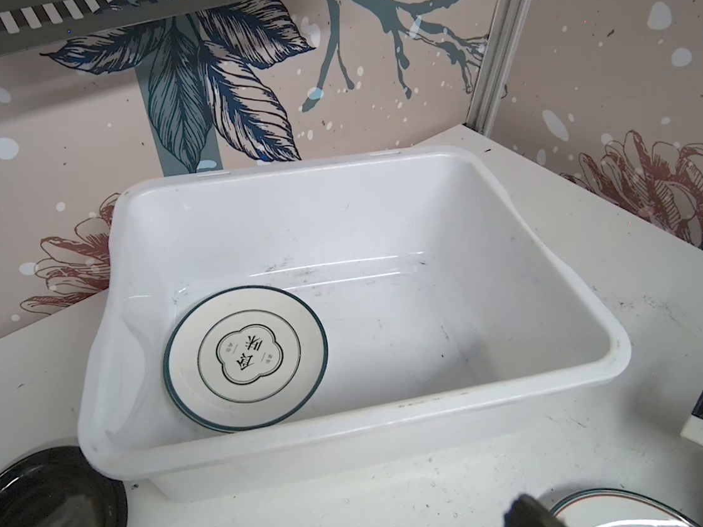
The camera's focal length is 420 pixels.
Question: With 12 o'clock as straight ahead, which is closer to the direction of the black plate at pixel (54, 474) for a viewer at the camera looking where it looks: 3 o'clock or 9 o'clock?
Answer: 9 o'clock

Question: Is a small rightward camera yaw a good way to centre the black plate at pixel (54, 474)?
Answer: no

